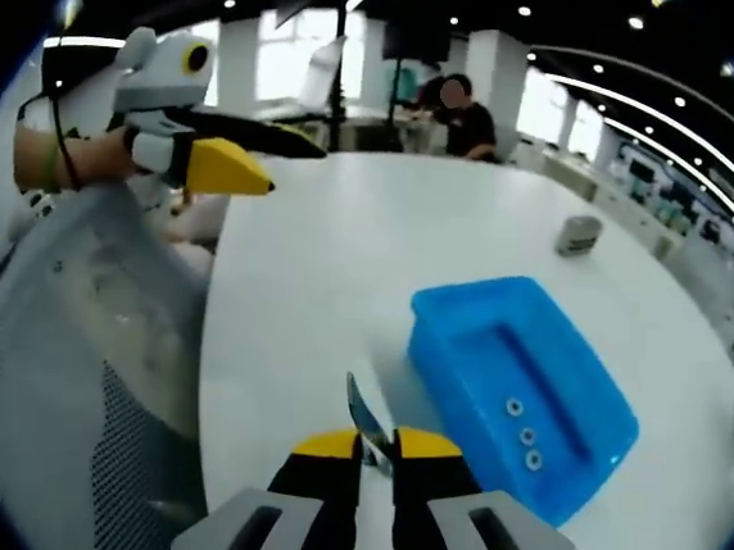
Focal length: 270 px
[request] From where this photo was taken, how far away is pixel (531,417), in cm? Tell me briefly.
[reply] From the lens, pixel (531,417) is about 15.6 centimetres away.
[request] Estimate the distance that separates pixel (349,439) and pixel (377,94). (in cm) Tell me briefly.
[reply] A straight line from pixel (349,439) to pixel (377,94) would be 439.6 centimetres long.
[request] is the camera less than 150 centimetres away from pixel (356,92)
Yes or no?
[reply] no
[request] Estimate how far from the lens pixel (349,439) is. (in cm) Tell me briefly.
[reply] The depth of pixel (349,439) is 8.6 centimetres.
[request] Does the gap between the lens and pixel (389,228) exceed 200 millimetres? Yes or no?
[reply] yes
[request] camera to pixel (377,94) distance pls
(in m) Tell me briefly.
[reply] The z-distance from the camera to pixel (377,94) is 3.458 metres.
